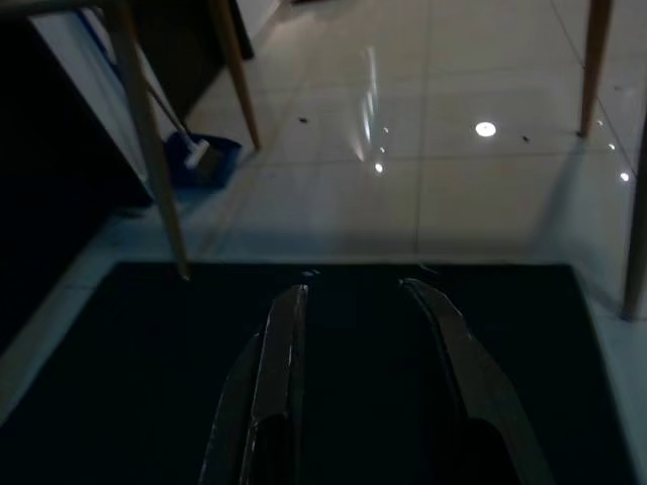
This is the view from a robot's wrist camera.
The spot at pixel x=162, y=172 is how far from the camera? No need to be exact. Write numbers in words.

Thirty-six inches.

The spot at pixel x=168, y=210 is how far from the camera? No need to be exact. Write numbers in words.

Thirty-eight inches.

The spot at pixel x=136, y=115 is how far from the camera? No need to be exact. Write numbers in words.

Thirty-three inches.

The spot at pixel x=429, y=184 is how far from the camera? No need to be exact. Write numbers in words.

Forty-seven inches.

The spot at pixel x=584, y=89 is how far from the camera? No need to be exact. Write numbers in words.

Forty-two inches.

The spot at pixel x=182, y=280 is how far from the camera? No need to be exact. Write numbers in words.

Forty-five inches.

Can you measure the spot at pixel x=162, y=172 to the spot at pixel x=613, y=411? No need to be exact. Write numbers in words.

Thirty-nine inches.

